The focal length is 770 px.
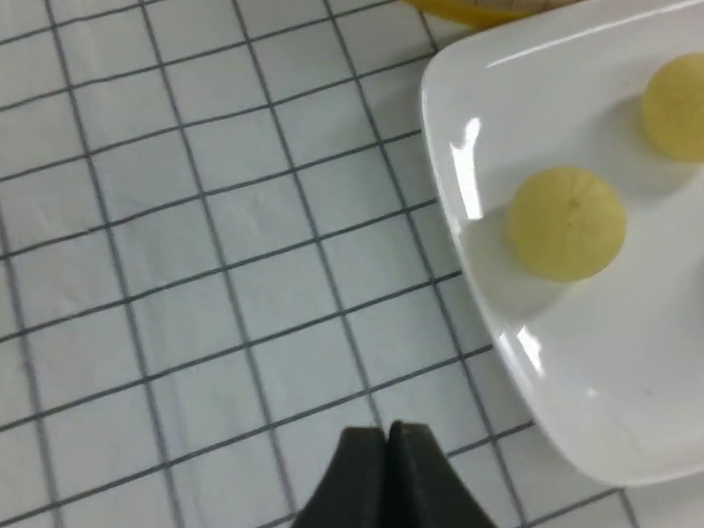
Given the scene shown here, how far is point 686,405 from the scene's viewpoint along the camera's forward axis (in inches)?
14.38

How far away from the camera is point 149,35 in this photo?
42.6cm

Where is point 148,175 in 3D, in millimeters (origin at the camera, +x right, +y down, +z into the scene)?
(-104, -45, 397)

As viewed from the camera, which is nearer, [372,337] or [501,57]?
[372,337]

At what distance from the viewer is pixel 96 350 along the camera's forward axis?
362 mm

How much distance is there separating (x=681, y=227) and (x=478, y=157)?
0.358 feet

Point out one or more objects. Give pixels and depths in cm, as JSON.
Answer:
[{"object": "plate", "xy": [654, 441], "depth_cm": 35.9}]

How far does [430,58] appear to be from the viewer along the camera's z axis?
1.417 feet

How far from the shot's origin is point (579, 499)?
13.84 inches

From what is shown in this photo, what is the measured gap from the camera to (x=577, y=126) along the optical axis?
413 millimetres

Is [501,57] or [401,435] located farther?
[501,57]

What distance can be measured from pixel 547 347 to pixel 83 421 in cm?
21.9

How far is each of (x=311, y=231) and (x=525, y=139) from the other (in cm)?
12.3

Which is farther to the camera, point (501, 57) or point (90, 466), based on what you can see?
point (501, 57)

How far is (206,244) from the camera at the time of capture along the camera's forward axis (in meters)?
0.386

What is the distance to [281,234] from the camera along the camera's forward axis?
1.283ft

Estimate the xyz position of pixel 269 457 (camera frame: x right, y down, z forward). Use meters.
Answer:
(-0.038, 0.088, 0.350)

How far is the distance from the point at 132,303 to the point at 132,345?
0.83 inches
